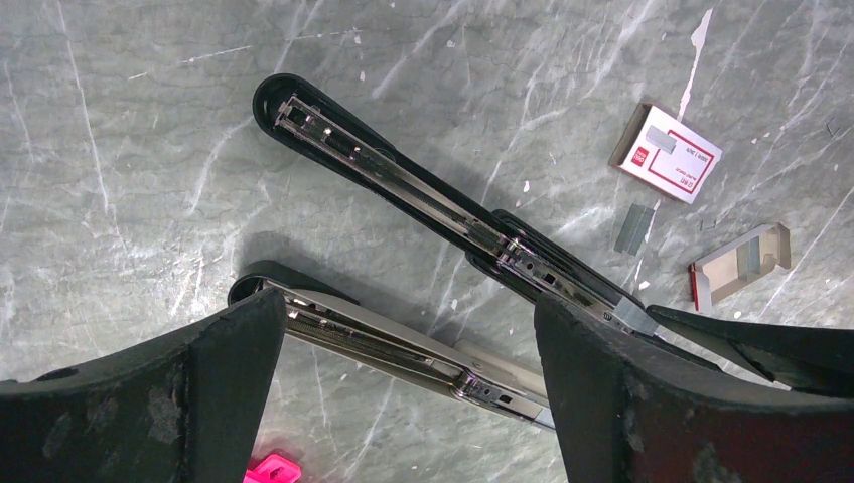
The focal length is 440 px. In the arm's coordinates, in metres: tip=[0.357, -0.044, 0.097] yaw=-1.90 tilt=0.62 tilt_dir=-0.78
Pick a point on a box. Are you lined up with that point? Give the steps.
Box: pixel (663, 153)
Spot straight below the gripper: (363, 222)
Offset right in the image ≈ 0.180 m
Offset up in the image ≈ 0.033 m
Image right, in the arm's axes = (cos(yaw), sin(yaw)) = (cos(-1.90), sin(-1.90)) = (-0.323, -0.946)
Image up, in the arm's axes = (-sin(yaw), cos(yaw)) = (0.946, -0.323)
Move = offset right × image right + offset up × image up = 0.180 × (-0.323, -0.946) + 0.033 × (0.946, -0.323) = (-0.027, -0.181) m
Goal = tip + move = (0.357, -0.044) + (-0.027, -0.181) = (0.330, -0.225) m
Length of the move = √((-0.027)² + (-0.181)²) = 0.183 m
Lined up (within 0.02 m)? 0.183 ≥ 0.02, so no
